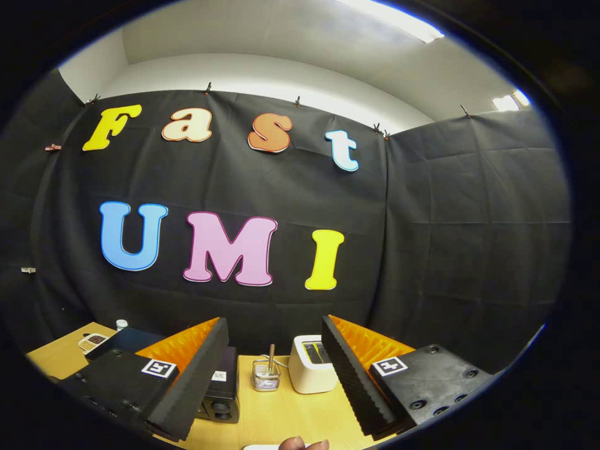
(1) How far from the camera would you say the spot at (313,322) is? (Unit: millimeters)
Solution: 851 mm
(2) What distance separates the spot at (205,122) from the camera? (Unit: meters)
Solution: 0.777 m
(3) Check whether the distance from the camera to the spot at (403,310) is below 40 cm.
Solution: no
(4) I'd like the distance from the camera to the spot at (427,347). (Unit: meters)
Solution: 0.068 m
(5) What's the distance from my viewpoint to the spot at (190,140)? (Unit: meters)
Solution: 0.746 m
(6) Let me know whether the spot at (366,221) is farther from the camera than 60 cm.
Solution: yes
